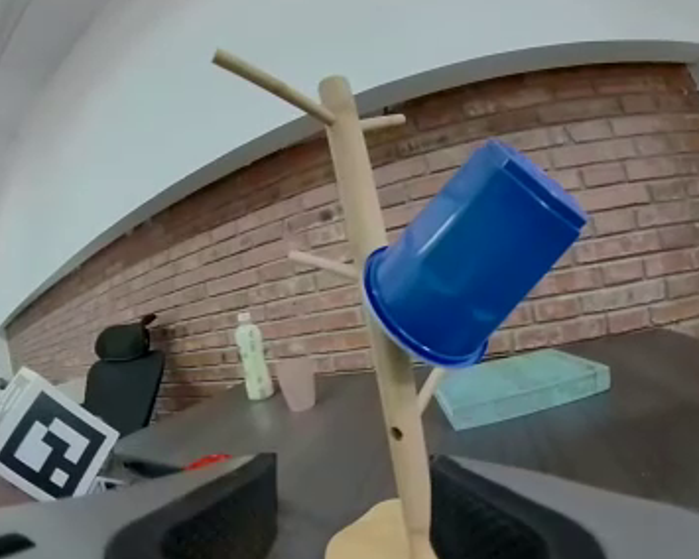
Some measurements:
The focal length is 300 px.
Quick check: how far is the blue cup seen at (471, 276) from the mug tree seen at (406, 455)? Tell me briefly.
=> ~11.7 cm
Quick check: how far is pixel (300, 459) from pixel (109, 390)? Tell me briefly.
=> ~98.5 cm
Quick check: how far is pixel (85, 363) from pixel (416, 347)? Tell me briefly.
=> ~209.5 cm
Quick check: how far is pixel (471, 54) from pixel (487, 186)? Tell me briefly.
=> ~70.7 cm
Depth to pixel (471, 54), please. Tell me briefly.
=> Somewhere near 56.2 cm.
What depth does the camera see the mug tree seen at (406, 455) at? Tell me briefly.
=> About 15.5 cm.
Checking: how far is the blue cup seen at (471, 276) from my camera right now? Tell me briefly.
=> About 10.2 cm.
